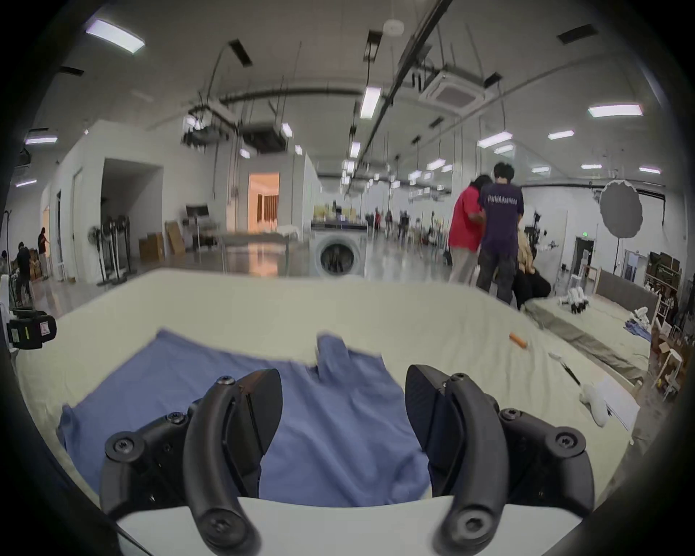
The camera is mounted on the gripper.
camera depth of the point at (357,423) ... 28.8 cm
Distance (the point at (249,210), the point at (382,291)) ... 709.7 cm
the point at (357,390) camera range ... 35.9 cm
camera-to-point at (382,291) distance ... 90.8 cm
depth to the point at (198,196) ... 494.6 cm
